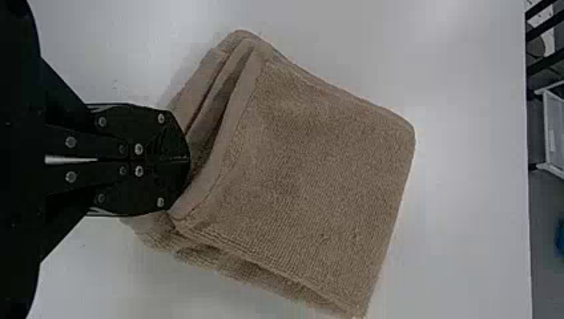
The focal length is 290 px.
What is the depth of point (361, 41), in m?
0.338
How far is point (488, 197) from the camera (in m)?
0.325
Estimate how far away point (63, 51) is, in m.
0.227
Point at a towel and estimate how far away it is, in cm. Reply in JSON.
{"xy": [278, 219], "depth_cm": 21.5}
